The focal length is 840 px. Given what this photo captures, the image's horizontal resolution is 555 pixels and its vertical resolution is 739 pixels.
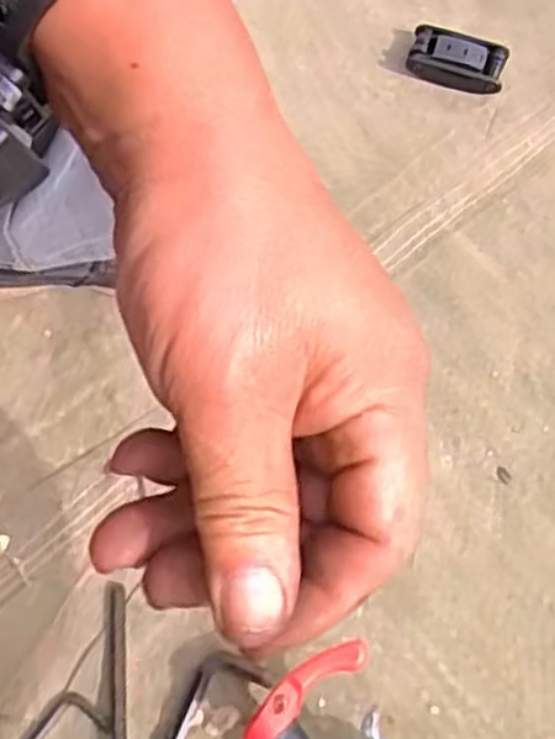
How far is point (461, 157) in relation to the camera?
69.0cm

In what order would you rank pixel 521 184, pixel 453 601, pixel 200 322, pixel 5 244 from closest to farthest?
pixel 200 322
pixel 5 244
pixel 453 601
pixel 521 184

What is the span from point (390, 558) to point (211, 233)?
9.1cm

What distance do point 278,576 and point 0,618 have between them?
1.619ft

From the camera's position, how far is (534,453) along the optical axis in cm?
63.6

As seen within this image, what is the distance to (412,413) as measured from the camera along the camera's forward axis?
0.21 metres

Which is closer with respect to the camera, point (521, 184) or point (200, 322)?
point (200, 322)

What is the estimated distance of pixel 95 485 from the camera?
0.66 meters

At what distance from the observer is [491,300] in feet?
2.17

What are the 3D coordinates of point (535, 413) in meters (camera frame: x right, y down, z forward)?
(0.197, 0.032, 0.643)

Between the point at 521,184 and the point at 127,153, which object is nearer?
the point at 127,153

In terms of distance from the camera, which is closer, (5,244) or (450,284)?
(5,244)

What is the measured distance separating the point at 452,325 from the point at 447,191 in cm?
11.6

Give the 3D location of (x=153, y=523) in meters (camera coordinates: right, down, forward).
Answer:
(-0.032, 0.039, 0.236)

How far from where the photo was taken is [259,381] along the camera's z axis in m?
0.20

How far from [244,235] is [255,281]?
11mm

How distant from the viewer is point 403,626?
0.62m

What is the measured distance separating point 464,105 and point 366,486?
56.6 centimetres

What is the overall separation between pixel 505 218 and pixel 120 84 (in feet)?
1.71

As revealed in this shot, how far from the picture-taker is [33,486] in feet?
2.17

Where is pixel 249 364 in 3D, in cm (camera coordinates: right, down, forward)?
(-0.6, -0.2, 19.7)

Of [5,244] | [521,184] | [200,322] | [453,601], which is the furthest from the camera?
[521,184]

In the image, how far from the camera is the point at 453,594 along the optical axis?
616 mm
